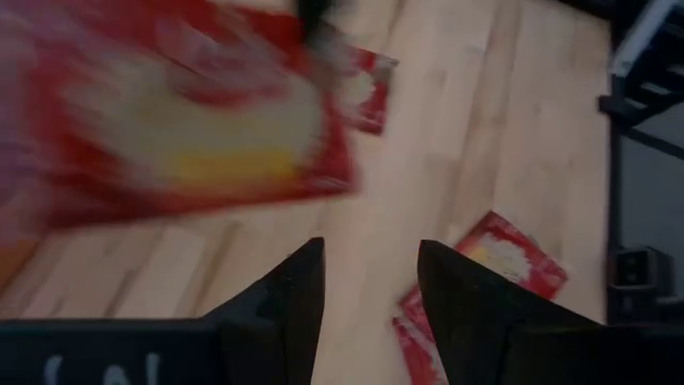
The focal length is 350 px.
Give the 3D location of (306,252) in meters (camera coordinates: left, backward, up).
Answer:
(0.010, -0.092, -0.015)

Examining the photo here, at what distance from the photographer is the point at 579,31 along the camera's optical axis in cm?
55.8

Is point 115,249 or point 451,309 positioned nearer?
point 451,309

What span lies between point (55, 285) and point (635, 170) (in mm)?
687

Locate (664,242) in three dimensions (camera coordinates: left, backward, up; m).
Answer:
(-0.407, -0.436, -0.058)

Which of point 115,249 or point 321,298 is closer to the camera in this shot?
point 321,298

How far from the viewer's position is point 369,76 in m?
0.441

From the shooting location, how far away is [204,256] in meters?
0.331

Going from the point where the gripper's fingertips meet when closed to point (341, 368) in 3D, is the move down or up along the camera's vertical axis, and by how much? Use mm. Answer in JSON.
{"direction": "down", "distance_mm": 141}

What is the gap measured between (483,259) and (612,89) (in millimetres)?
383

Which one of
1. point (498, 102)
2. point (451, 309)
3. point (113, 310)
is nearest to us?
point (451, 309)

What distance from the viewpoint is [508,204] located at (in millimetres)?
417

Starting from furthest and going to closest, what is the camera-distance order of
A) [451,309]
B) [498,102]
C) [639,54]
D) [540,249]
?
[639,54], [498,102], [540,249], [451,309]

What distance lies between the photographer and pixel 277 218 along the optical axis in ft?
1.174

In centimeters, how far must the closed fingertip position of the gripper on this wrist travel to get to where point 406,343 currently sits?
25.9

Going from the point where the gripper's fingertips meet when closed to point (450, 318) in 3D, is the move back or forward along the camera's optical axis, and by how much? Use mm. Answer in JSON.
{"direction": "back", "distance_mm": 29}

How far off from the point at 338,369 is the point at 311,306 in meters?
0.273

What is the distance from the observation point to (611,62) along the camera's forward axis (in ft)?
1.793

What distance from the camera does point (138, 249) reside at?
0.322 meters

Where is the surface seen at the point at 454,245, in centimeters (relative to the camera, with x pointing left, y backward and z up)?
(-12.2, -38.5, -5.5)

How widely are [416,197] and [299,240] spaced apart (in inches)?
5.58

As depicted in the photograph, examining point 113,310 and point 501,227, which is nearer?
point 113,310

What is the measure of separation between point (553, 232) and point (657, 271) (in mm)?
102

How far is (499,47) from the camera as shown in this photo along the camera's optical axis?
0.508 m

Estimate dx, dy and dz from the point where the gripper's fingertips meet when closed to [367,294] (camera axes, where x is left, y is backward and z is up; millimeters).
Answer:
(-12, -239, -80)

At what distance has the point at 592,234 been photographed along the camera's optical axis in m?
0.425

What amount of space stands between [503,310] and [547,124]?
49.7cm
